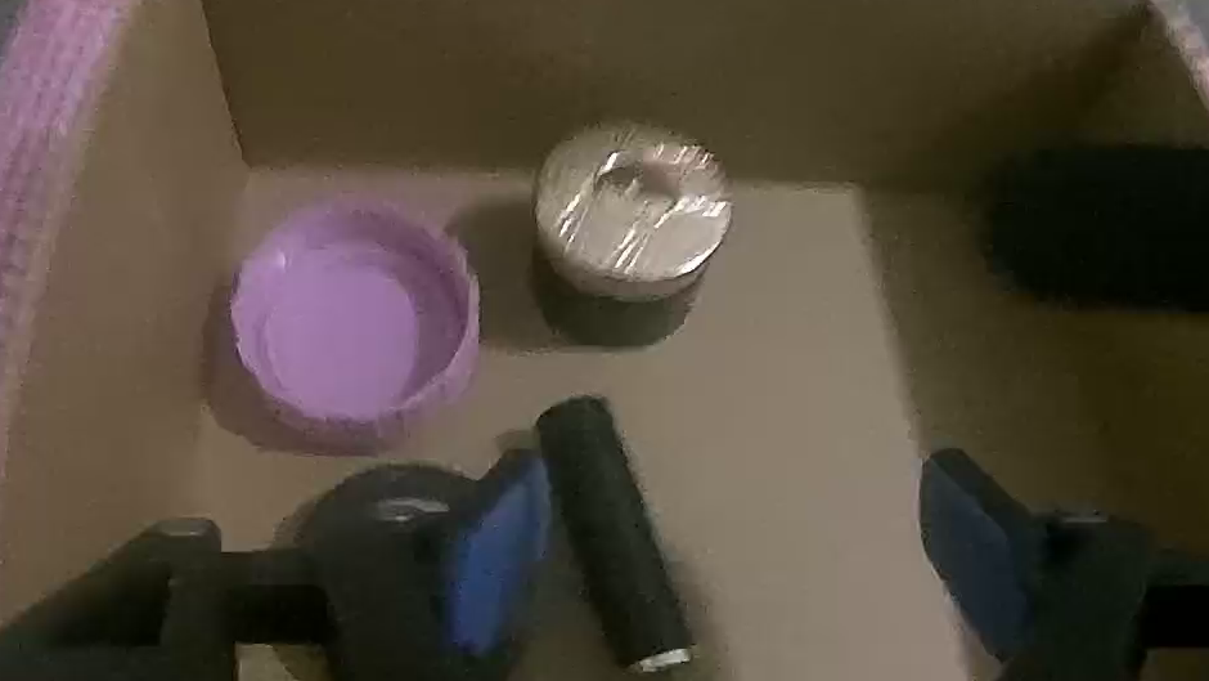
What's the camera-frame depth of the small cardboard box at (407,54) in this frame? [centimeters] Maybe 28.4 centimeters.
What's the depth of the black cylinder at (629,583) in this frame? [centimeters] Maybe 23.5 centimeters.
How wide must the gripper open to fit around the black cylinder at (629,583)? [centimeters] That'd be about 2.1 centimeters.
